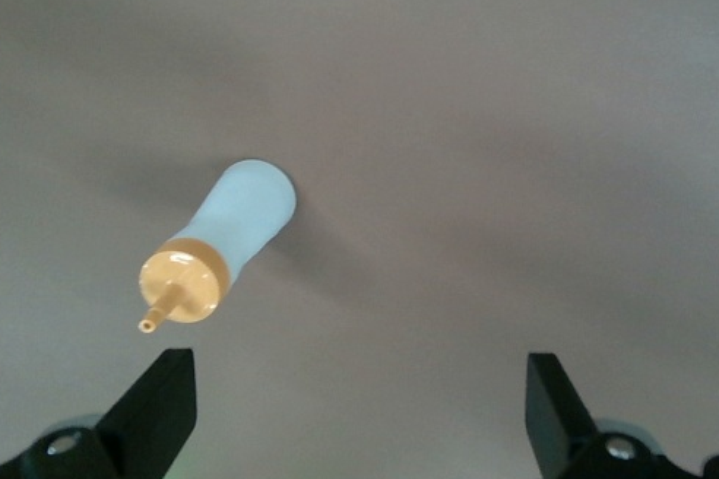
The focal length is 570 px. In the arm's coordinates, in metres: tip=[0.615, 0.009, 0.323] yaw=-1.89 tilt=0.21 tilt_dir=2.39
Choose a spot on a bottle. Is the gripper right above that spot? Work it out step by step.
Bottle: pixel (186, 279)
Where the gripper would land: (420, 112)
Gap right in the picture ≈ -0.141 m
Gap up in the picture ≈ -0.074 m
Picture right, in the arm's axes = (cos(yaw), sin(yaw)) = (cos(-1.89), sin(-1.89)) = (-0.314, -0.949)
Picture up, in the arm's axes = (-sin(yaw), cos(yaw)) = (0.949, -0.314)
Move = gap right · picture right + gap up · picture up = -0.141 · (-0.314, -0.949) + (-0.074) · (0.949, -0.314) = (-0.026, 0.157) m
New position = tip + move = (0.615, 0.009) + (-0.026, 0.157) = (0.589, 0.166) m
Distance to move = √((-0.026)² + 0.157²) = 0.159 m
Lined up (within 0.02 m)? 0.159 ≥ 0.02, so no
